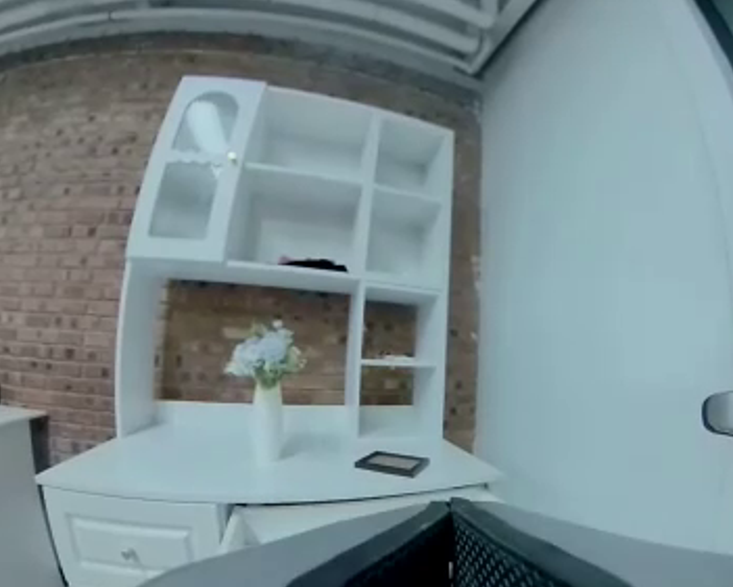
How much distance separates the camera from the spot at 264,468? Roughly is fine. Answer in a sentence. Along the camera's viewing axis, the spot at 264,468 is 640 mm out.
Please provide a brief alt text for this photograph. White shelved cabinet against a brick wall
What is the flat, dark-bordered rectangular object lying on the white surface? It appears to be a picture frame lying flat.
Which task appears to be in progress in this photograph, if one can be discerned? No definite task can be discerned, although the gripper is facing a piece of furniture with shelves.
